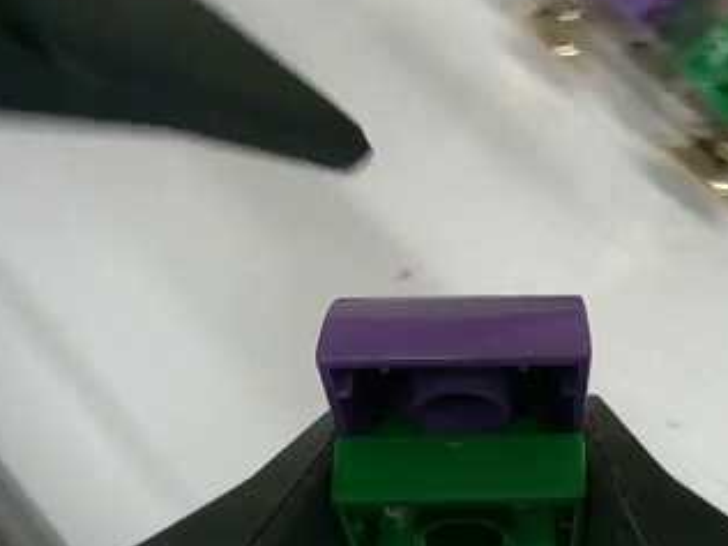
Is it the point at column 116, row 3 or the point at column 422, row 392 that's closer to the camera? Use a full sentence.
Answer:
Of the point at column 116, row 3 and the point at column 422, row 392, the shallower in depth is the point at column 422, row 392.
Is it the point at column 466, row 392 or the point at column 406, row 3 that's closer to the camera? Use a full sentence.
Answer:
Of the point at column 466, row 392 and the point at column 406, row 3, the shallower in depth is the point at column 466, row 392.
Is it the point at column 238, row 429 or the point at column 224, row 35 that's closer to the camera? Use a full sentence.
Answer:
Of the point at column 238, row 429 and the point at column 224, row 35, the shallower in depth is the point at column 224, row 35.
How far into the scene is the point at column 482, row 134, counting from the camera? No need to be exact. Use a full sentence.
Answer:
From the lens, the point at column 482, row 134 is about 390 millimeters away.
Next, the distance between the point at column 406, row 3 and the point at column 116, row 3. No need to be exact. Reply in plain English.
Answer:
Straight-line distance, the point at column 406, row 3 to the point at column 116, row 3: 266 millimeters.
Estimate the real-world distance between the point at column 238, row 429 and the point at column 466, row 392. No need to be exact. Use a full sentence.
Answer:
The point at column 466, row 392 lies at a distance from the point at column 238, row 429 of about 321 millimeters.
